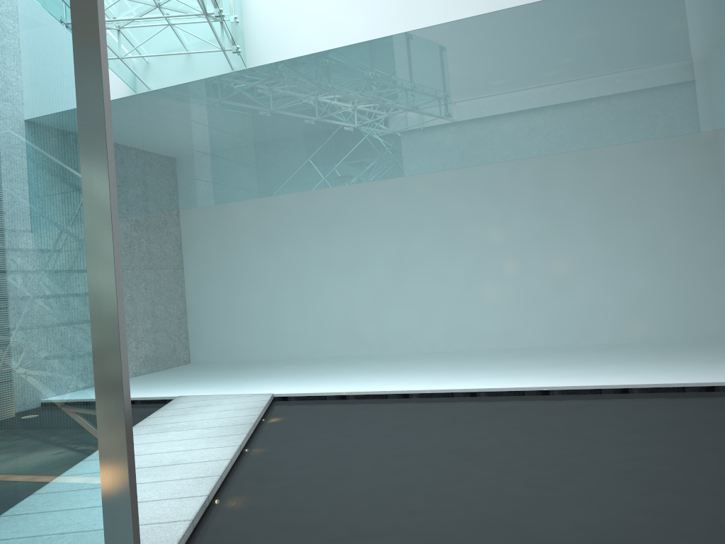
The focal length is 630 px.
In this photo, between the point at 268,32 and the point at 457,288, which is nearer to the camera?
the point at 268,32

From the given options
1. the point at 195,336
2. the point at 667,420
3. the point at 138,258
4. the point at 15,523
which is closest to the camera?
the point at 15,523

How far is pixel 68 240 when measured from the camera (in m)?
1.79

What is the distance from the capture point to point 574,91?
14.0ft

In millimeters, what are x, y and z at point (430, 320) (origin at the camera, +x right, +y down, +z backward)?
(753, 774, -6916)

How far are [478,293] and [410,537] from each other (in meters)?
4.78

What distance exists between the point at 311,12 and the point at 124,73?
5.43 feet

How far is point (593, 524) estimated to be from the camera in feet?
6.82

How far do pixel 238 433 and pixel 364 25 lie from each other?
10.2 feet

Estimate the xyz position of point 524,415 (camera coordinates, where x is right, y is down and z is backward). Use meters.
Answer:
(0.97, 0.98, -3.74)

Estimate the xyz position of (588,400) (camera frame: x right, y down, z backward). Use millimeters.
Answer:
(1439, 956, -3990)

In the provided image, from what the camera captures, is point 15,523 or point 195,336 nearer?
point 15,523

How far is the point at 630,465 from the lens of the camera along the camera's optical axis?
2645 mm

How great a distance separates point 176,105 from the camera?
539 cm

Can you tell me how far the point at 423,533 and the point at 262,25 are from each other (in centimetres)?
420

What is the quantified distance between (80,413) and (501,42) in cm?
374

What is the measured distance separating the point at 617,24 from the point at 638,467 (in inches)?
115

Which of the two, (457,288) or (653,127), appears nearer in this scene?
(653,127)

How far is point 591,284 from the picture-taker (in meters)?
6.34

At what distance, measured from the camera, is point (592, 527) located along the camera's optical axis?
2.06 meters

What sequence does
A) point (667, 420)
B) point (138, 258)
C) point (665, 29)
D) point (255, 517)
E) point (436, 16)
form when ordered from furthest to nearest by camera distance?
point (138, 258) > point (436, 16) > point (665, 29) > point (667, 420) > point (255, 517)

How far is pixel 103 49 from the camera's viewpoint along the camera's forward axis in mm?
1769

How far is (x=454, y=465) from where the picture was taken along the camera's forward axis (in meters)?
2.86
